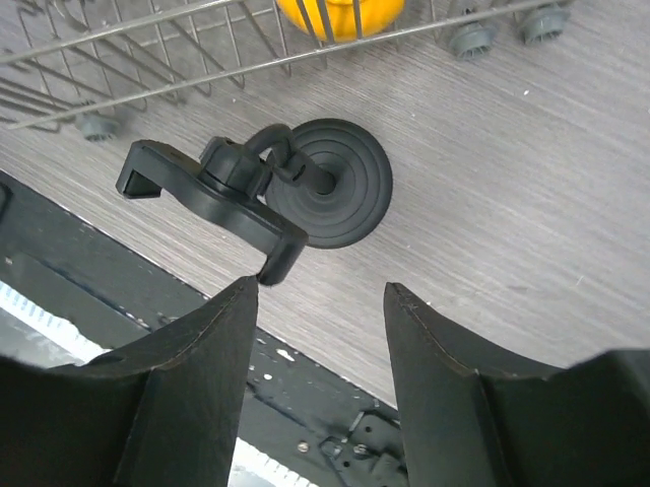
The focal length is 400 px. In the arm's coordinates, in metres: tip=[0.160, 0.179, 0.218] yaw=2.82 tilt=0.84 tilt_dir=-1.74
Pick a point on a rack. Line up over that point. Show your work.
Rack: pixel (140, 53)
Going straight down, the gripper lands at: (361, 253)
Gap right in the picture ≈ -0.206 m
Gap up in the picture ≈ 0.182 m
Picture right, in the arm's axes = (cos(yaw), sin(yaw)) = (cos(2.82), sin(2.82)) = (-0.949, 0.316)
Picture up, in the arm's axes = (-sin(yaw), cos(yaw)) = (-0.316, -0.949)
Move = gap right × picture right + gap up × picture up = -0.206 × (-0.949, 0.316) + 0.182 × (-0.316, -0.949) = (0.138, -0.238) m
New position = tip + move = (0.160, 0.179) + (0.138, -0.238) = (0.298, -0.059) m
Distance to move = √(0.138² + (-0.238)²) = 0.275 m
Lined up before moving (within 0.02 m)? 0.275 ≥ 0.02, so no
